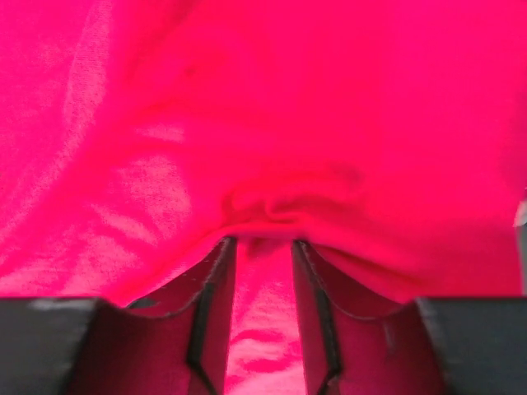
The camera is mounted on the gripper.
How far must I translate sideways so my jaws align with the pink cloth near (356, 127)?
3.9 cm right
Going 5.7 cm along the direction the fingers point: short of the pink cloth near (356, 127) still? Reply YES or NO.
NO
